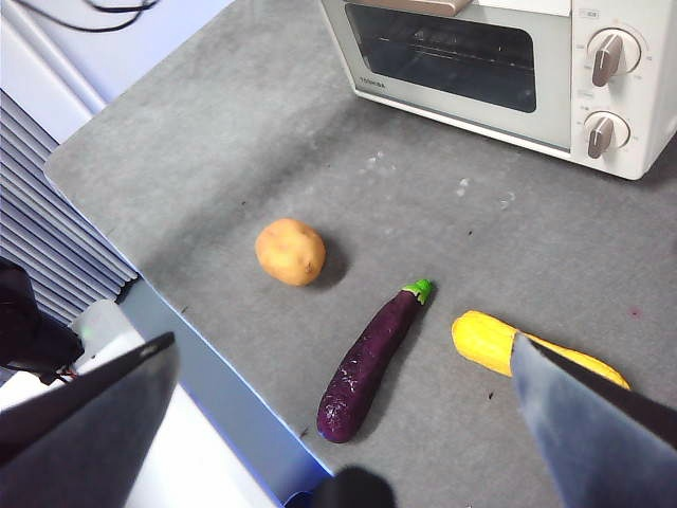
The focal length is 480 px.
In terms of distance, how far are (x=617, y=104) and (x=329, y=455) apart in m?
0.362

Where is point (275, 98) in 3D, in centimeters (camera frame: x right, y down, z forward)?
(-11.0, -23.6, 73.3)

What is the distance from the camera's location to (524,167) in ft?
1.643

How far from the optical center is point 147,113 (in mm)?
839

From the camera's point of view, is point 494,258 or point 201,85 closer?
point 494,258

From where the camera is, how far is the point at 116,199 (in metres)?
0.720

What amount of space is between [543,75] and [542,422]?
0.363 m

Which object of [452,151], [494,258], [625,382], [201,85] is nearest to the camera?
[625,382]

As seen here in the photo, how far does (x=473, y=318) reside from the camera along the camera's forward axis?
387 mm

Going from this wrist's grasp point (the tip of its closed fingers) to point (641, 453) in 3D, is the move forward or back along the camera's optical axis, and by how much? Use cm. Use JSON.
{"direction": "back", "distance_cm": 4.9}

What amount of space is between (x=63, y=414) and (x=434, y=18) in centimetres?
44.7

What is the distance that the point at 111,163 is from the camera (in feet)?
2.574

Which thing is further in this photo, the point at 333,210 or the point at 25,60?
the point at 25,60

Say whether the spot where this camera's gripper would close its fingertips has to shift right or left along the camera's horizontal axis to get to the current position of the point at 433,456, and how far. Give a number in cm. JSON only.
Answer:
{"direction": "right", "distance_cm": 6.7}

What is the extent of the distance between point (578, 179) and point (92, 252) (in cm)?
161.6

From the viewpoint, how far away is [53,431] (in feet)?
0.264

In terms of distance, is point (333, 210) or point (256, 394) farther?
point (333, 210)

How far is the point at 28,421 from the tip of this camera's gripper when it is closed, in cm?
7.5

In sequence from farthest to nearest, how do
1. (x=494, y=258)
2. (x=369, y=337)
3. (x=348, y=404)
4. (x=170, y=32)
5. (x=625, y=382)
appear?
1. (x=170, y=32)
2. (x=494, y=258)
3. (x=369, y=337)
4. (x=348, y=404)
5. (x=625, y=382)

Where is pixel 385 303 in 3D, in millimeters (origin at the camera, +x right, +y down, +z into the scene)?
(37, 49, 463)

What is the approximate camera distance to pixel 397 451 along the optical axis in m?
0.383

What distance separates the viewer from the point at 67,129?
1.444 meters

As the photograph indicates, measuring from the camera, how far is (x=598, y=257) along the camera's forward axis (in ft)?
1.371

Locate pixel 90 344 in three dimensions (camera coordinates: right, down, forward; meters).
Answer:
(-0.300, 0.108, 0.561)

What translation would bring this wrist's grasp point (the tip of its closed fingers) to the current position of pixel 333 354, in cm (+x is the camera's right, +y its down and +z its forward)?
(-1.2, 7.0, 31.7)

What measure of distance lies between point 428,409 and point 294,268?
0.586 feet

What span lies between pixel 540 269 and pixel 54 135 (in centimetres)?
149.6
